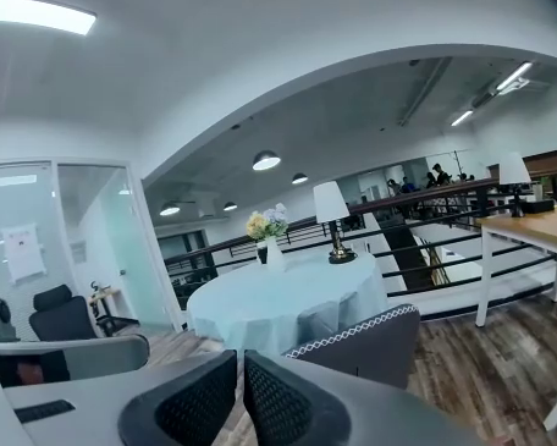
Depth-wise, the surface at (x=94, y=164) or the surface at (x=148, y=102): which comes first?
=> The surface at (x=94, y=164)
What is the true 3D distance from the surface at (x=98, y=155) to the surface at (x=101, y=147)?
=> 0.5 ft
What's the distance from my viewpoint to the surface at (x=392, y=138)?
=> 17.4 ft
what is distance of the surface at (x=101, y=147) to the camera
=> 5.3 ft
